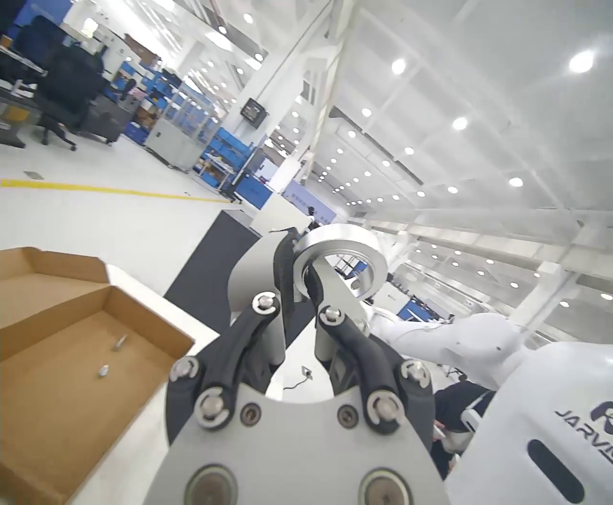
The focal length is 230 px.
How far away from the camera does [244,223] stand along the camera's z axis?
1.24m

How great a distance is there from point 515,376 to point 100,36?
6.35 metres

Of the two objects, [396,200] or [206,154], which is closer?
[206,154]

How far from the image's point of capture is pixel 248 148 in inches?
215.21

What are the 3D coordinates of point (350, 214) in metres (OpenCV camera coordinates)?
(1.752, -1.388, 7.790)

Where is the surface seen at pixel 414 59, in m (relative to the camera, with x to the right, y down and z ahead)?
(2.031, -3.469, 3.806)

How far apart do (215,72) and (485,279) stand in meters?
9.07

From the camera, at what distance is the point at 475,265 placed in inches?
246.67

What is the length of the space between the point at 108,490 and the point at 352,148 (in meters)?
8.00

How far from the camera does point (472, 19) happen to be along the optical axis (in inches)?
110.07

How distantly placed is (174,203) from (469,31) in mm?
5121

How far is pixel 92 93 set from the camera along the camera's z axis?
264.7 centimetres

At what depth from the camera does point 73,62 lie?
2297 mm

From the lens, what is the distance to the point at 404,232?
745.8 centimetres

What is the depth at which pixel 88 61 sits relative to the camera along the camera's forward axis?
2424 mm

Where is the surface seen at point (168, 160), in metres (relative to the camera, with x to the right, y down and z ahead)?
(-3.154, -2.300, 5.418)

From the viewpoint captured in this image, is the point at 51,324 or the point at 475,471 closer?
the point at 475,471

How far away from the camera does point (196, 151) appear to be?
5.55 metres

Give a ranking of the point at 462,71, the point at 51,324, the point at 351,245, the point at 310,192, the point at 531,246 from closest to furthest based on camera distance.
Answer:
the point at 351,245
the point at 51,324
the point at 462,71
the point at 531,246
the point at 310,192

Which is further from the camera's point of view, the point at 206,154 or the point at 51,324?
the point at 206,154

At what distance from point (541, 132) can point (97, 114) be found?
6794mm

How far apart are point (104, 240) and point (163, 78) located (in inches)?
208.41

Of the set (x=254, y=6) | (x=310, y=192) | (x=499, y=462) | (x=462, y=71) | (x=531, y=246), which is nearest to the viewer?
(x=499, y=462)
